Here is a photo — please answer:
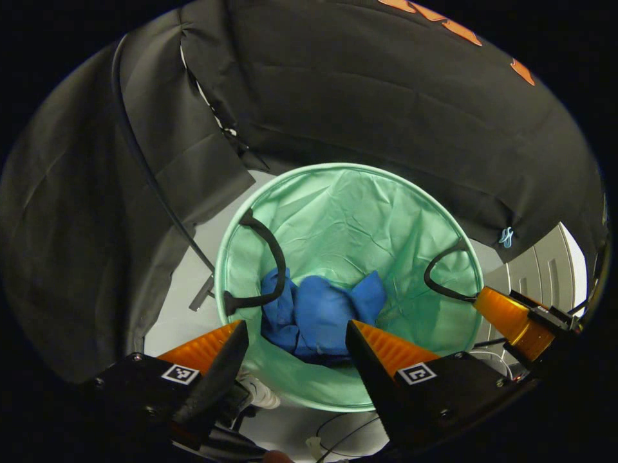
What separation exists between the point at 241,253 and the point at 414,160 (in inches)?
29.08

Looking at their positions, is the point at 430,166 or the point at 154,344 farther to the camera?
the point at 430,166

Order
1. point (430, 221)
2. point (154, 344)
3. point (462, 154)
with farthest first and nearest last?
point (462, 154) > point (154, 344) > point (430, 221)

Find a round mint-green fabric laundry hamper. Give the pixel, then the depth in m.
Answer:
(340, 173), 0.322 m

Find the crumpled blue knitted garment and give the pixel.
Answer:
(322, 312)

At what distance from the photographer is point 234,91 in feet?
1.96

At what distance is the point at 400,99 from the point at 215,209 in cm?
84.1

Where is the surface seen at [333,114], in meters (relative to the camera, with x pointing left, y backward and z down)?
(-0.093, -0.621, -0.471)

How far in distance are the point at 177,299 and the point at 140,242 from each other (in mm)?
265

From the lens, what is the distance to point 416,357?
0.08 metres

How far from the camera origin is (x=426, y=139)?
571 millimetres

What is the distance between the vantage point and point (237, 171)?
86.7cm

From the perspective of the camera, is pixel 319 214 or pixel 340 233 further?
pixel 340 233

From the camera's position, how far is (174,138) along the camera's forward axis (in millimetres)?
558

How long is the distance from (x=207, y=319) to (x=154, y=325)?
0.760ft

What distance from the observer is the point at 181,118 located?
1.766ft

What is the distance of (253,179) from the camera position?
0.92 meters

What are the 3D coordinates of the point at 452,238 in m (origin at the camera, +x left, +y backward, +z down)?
(-0.240, -0.284, 0.012)

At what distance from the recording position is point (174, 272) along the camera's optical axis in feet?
2.06
